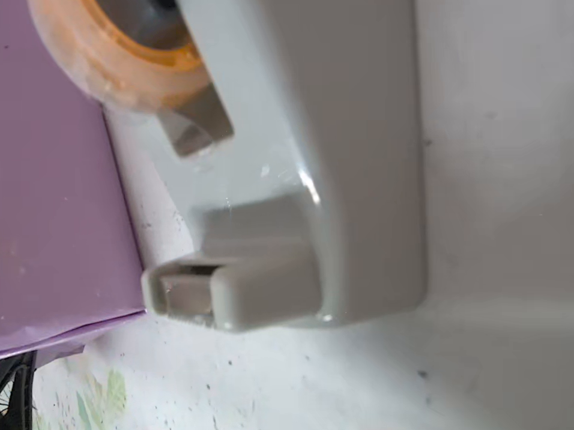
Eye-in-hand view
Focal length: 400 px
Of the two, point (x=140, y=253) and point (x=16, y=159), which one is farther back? point (x=140, y=253)
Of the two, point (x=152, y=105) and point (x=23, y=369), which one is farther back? point (x=23, y=369)
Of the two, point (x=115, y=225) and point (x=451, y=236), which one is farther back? point (x=115, y=225)
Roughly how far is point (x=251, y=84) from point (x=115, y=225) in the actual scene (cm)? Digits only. 13.3
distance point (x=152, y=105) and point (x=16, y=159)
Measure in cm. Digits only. 12.3
